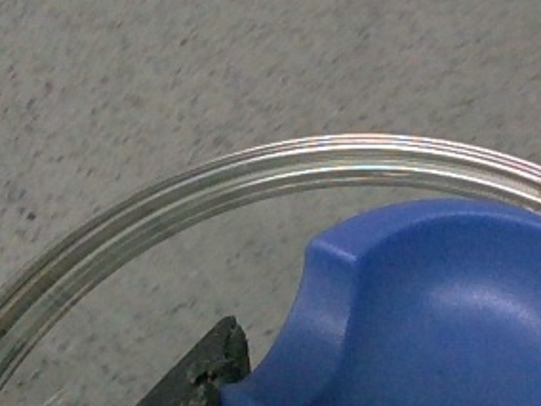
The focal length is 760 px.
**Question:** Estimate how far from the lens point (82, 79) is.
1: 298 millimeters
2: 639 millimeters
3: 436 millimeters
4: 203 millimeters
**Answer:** 1

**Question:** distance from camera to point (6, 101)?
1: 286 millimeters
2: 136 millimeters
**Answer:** 1

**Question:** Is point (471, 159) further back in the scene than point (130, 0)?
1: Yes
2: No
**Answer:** 2

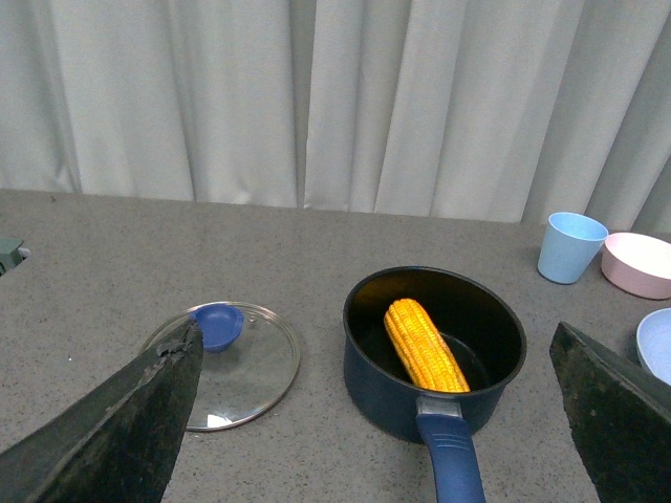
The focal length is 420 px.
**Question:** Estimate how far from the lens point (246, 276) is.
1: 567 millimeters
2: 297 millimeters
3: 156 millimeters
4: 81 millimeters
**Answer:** 1

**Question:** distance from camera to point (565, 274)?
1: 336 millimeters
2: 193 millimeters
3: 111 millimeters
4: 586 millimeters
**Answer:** 4

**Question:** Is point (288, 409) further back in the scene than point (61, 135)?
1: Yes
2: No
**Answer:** 2

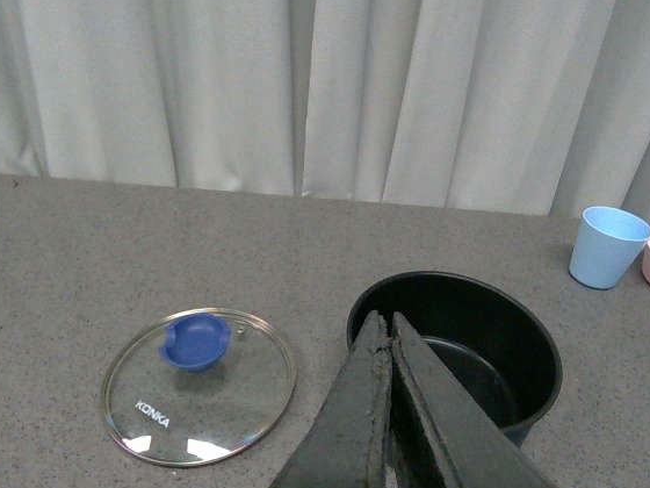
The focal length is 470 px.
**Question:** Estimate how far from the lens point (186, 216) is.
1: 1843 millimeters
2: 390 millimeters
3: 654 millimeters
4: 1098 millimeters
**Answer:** 3

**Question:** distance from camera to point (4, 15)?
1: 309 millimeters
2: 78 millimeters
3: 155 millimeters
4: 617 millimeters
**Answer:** 4

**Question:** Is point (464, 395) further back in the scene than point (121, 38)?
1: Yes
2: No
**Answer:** 2

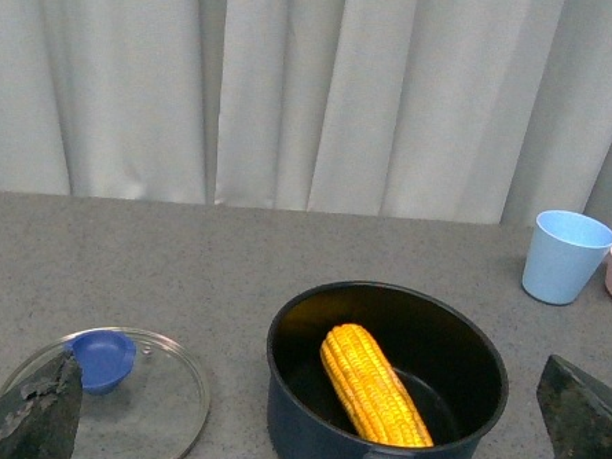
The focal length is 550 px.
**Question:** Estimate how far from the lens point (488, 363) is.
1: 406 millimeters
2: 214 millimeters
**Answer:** 1

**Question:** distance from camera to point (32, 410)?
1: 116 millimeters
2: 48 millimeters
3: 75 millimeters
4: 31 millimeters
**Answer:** 3

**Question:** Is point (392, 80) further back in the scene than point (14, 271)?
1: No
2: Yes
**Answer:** 2

